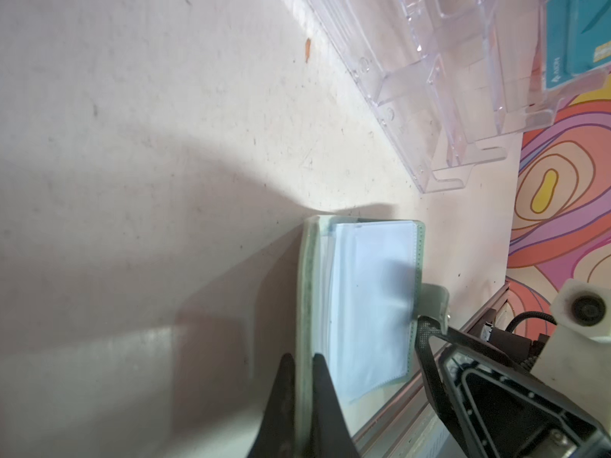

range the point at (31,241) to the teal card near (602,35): 28 cm
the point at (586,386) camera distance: 17 cm
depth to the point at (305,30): 11 cm
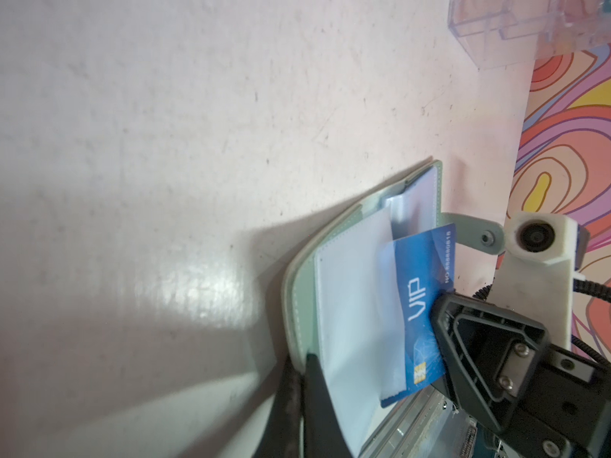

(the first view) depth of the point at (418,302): 17 cm
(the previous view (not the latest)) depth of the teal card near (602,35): 15 cm
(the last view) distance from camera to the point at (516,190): 62 cm
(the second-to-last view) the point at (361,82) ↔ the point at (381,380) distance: 16 cm
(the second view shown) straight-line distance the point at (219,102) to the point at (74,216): 4 cm
